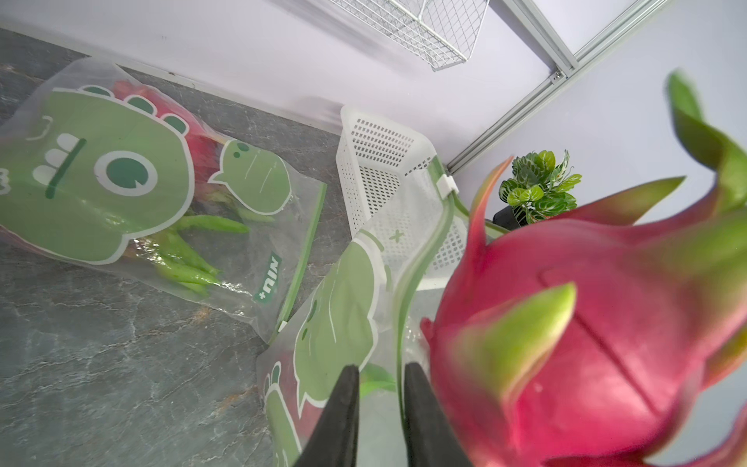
**How far away does the bag at (136, 195) sit from the point where this was shot in centimetres? Return JSON.**
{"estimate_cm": 25.9}

**You're trying to reach the bag at (136, 195). Move left or right? Return JSON.**
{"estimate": "left"}

